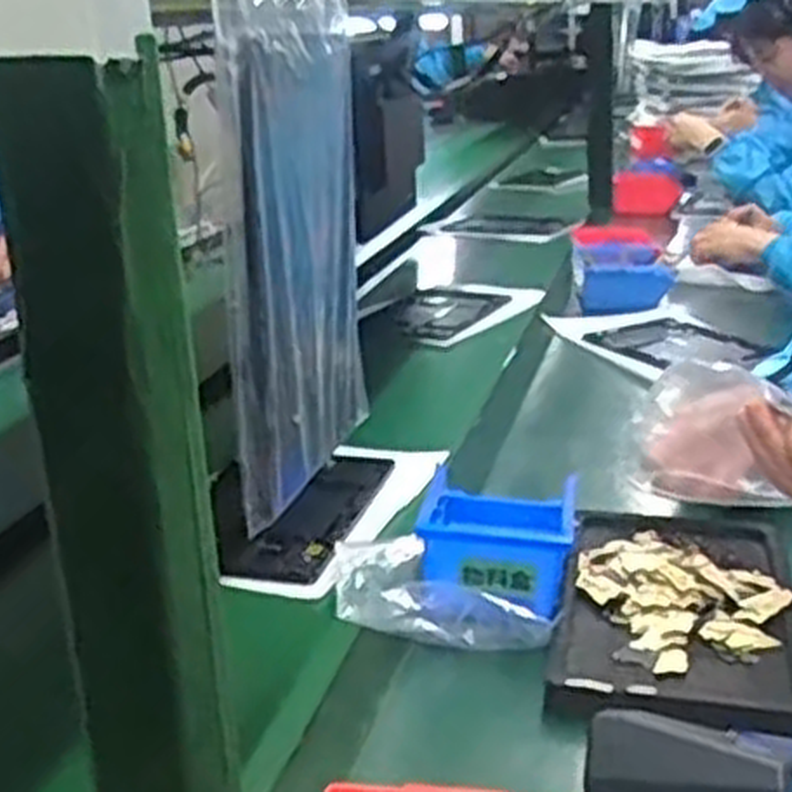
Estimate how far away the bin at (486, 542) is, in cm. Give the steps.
Opposite edges: (414, 532), (575, 532)
Real size: about 11.8 cm
Size in pixels = 575 - 414 = 161 px
Focal length: about 1110 px
Distance = focal length * real size / size in pixels = 1110 * 11.8 / 161 = 81.4 cm
